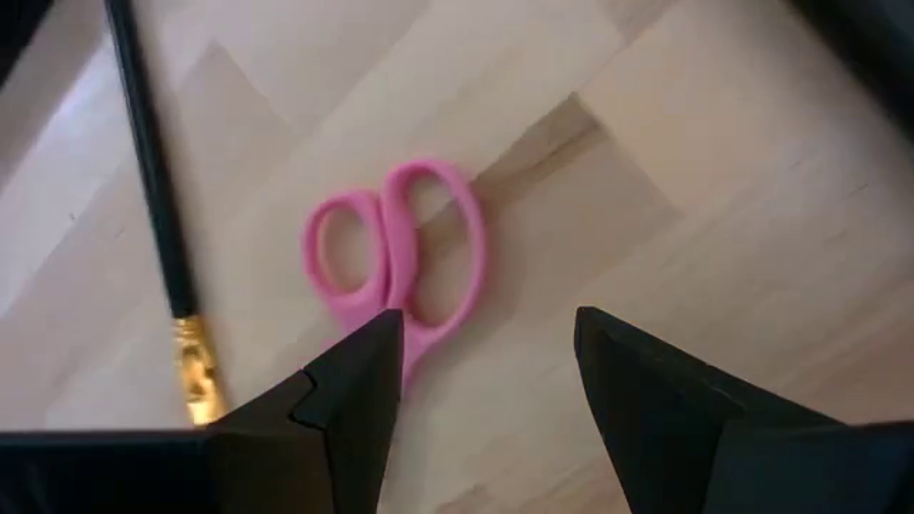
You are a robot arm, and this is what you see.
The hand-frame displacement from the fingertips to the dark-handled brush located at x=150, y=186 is 12.0 cm left, 2.0 cm up and 6.7 cm forward.
